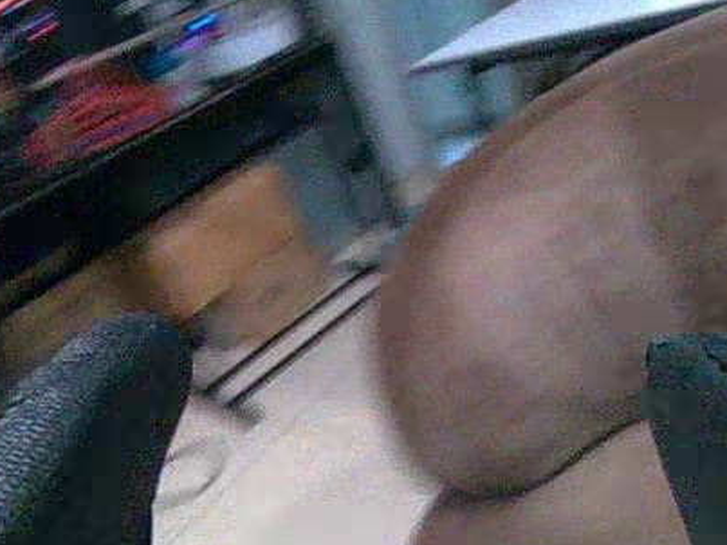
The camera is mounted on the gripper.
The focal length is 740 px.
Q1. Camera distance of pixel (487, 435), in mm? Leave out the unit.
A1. 728

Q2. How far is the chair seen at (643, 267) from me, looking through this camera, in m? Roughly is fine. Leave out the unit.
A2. 0.75

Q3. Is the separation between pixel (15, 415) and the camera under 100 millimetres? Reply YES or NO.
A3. YES

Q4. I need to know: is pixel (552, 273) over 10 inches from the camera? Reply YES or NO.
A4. YES

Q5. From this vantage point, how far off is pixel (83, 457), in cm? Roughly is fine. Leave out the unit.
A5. 7

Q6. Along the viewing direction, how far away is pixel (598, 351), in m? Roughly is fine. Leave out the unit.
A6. 0.76

